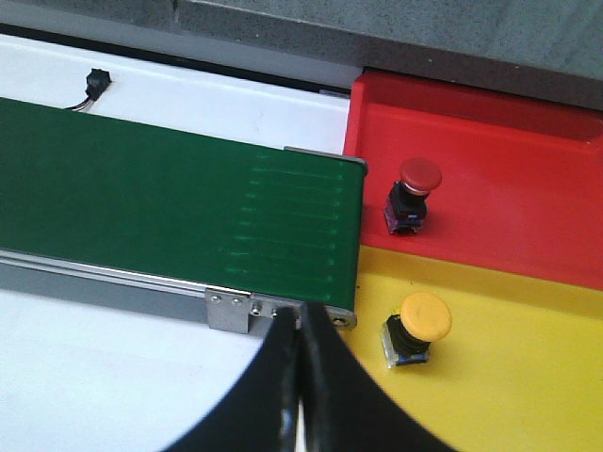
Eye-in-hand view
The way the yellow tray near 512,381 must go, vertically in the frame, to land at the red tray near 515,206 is up.
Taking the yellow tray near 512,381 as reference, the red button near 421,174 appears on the left side in the photo.
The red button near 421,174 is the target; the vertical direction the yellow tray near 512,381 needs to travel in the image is up.
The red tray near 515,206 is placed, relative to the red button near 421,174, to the right in this shot.
